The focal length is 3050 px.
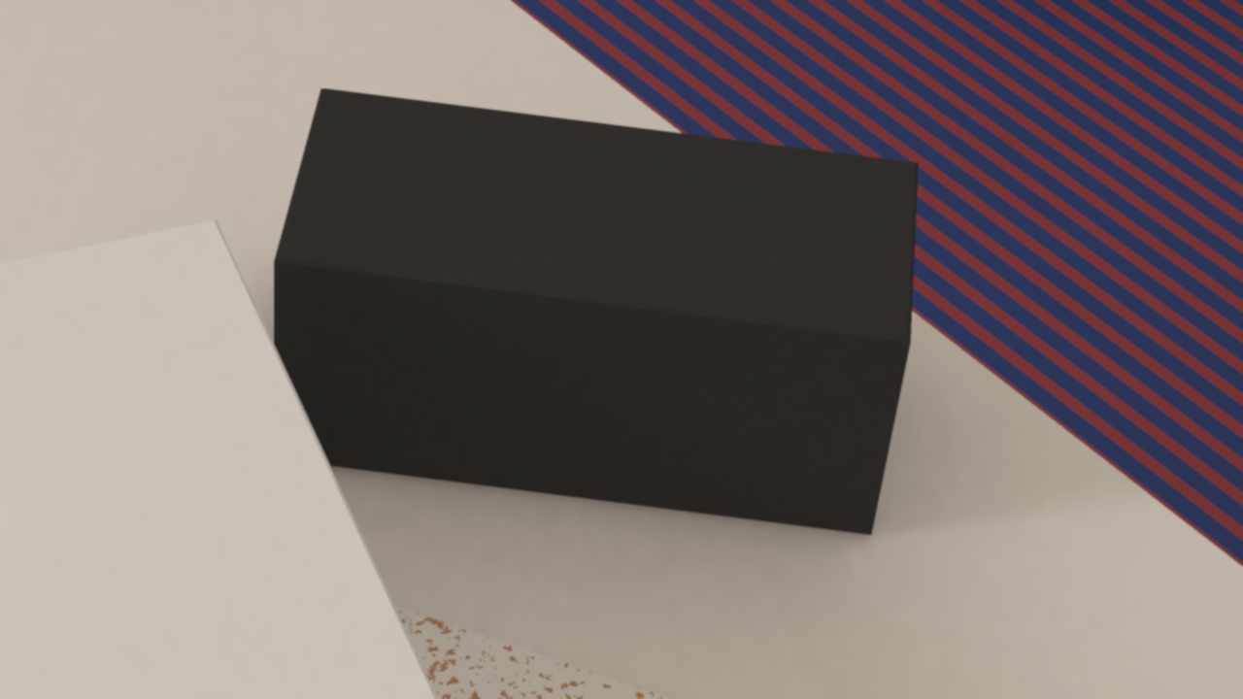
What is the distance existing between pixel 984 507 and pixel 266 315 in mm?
173

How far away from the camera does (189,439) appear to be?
0.576 meters

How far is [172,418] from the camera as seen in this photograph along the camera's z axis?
1.900 ft

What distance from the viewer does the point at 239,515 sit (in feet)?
1.847

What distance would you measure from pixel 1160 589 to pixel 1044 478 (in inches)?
1.56

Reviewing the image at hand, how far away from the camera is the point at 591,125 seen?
2.221 ft

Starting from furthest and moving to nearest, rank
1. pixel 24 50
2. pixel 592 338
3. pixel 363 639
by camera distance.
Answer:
pixel 24 50 > pixel 592 338 > pixel 363 639

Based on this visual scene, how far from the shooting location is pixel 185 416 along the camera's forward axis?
1.903 ft

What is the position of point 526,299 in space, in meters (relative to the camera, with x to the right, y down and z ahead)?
(-0.020, -0.010, 0.638)

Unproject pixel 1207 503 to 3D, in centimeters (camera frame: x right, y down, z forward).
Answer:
(30.9, 8.1, 160.7)

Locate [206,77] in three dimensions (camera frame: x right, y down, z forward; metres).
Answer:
(-0.105, -0.069, 0.774)

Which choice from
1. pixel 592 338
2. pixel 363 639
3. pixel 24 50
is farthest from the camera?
pixel 24 50

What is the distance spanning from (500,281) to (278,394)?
0.070 meters

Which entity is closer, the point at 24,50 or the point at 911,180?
the point at 911,180

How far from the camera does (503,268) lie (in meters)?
0.641

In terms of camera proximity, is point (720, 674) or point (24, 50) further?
point (24, 50)

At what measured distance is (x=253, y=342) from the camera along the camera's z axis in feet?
1.955

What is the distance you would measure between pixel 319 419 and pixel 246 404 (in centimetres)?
8.6

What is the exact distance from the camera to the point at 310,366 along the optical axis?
25.91 inches

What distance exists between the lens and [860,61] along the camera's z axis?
1.854 meters

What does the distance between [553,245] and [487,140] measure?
0.036m

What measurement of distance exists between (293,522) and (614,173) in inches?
5.44

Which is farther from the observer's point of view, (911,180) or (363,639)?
(911,180)
